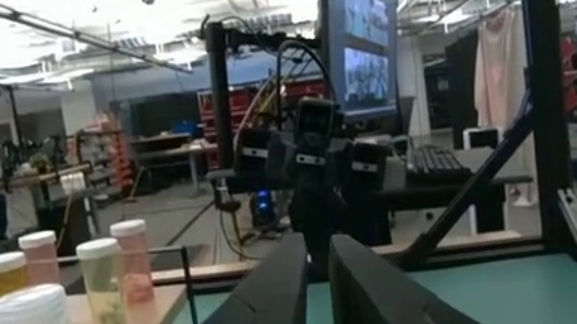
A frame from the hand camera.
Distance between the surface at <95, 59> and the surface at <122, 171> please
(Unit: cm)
126.0

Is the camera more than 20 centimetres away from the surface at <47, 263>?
Yep.

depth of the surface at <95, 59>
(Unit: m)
5.190

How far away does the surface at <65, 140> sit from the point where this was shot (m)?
5.058

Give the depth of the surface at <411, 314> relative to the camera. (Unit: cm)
6.8

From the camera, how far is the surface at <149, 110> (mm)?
5220

